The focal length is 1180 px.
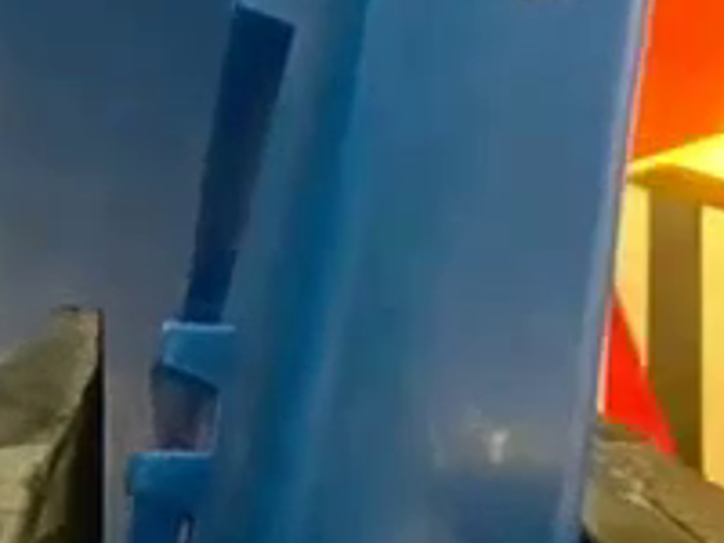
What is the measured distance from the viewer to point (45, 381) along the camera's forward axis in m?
0.085

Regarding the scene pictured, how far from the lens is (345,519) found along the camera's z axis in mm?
68

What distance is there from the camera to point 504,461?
71mm

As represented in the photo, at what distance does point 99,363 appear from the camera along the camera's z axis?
0.299 feet
